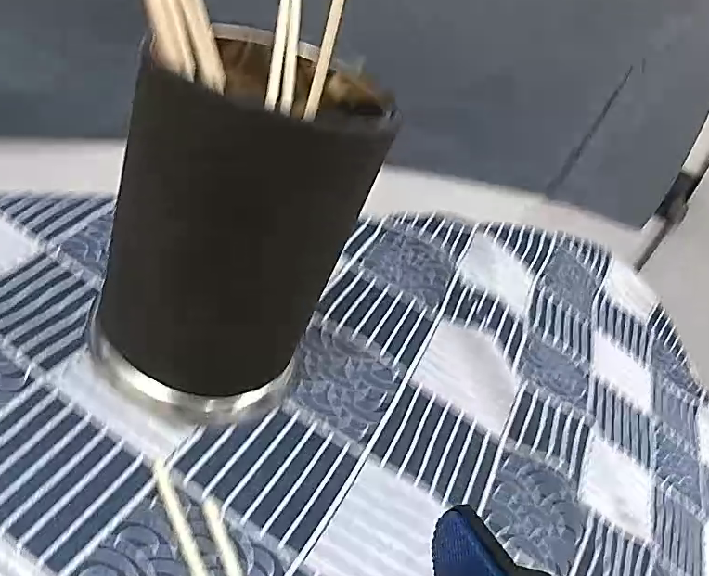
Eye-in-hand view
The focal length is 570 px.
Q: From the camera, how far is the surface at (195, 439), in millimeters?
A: 257 mm
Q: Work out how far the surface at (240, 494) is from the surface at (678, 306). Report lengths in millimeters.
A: 805 mm
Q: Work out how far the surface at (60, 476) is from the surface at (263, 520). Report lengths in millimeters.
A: 94 mm
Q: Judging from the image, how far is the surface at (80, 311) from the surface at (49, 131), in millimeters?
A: 184 mm
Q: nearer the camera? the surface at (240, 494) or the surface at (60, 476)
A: the surface at (60, 476)
